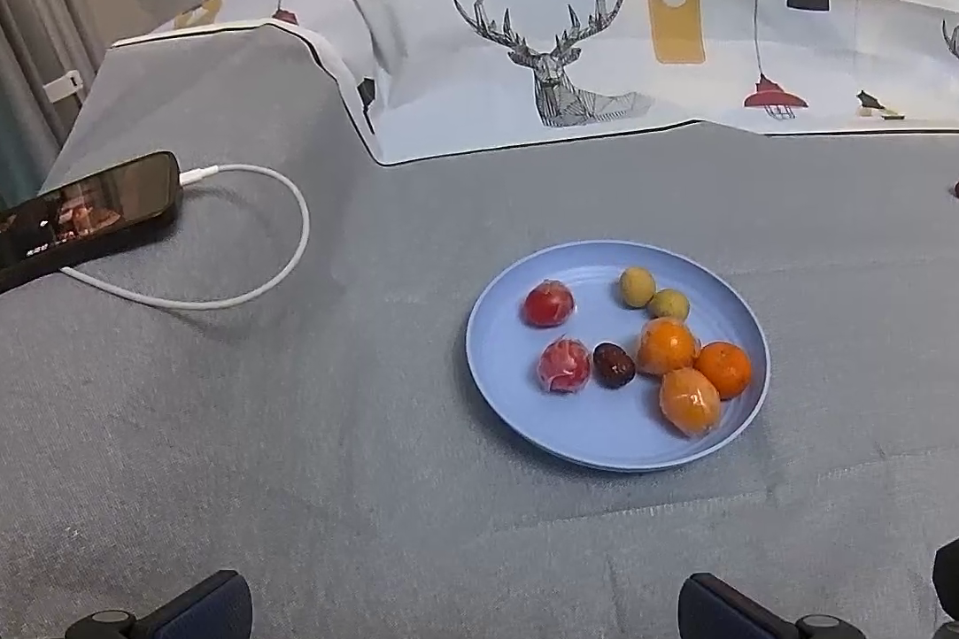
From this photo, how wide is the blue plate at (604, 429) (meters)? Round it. 0.20 m
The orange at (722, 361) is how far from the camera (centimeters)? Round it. 39 cm
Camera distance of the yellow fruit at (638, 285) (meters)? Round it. 0.45 m
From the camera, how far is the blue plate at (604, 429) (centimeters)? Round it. 40 cm
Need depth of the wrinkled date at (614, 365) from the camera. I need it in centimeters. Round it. 41 cm
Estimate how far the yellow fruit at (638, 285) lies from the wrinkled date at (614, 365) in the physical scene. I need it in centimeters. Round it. 8 cm
